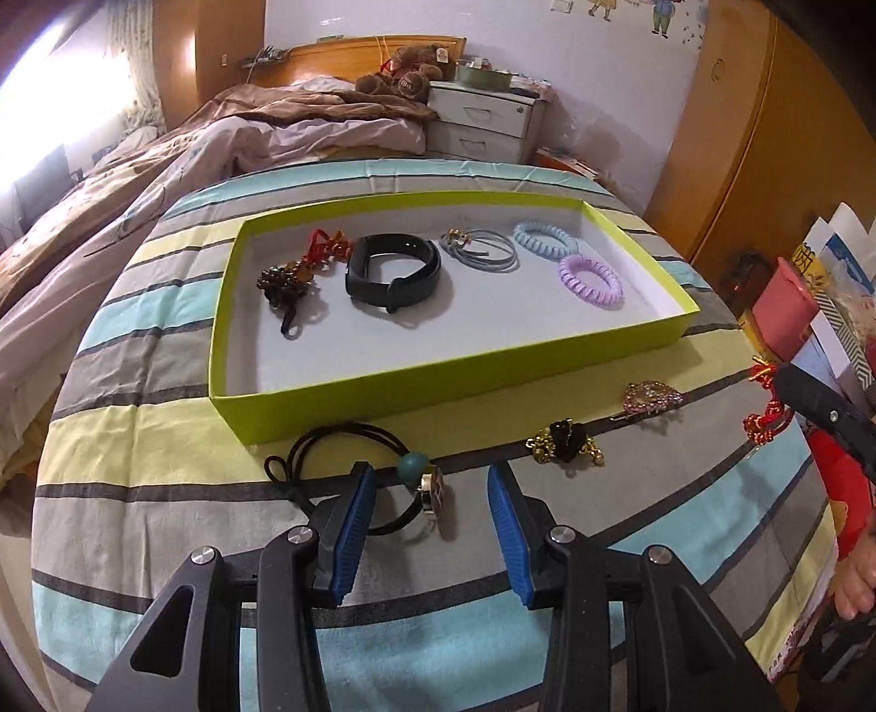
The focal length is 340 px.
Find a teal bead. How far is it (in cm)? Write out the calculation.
Location: (411, 465)
Edge pixels: (403, 482), (419, 452)
Span in the image = √((419 − 403)² + (482 − 452)²) = 34 px
Real span ≈ 1.3 cm
Depth = focal length × real span ÷ span in the image = 340 × 1.3 ÷ 34 = 13.0 cm
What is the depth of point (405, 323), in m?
0.174
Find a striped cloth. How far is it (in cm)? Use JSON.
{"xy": [411, 602], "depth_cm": 10.0}
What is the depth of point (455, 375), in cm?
13.1
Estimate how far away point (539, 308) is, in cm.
19.4
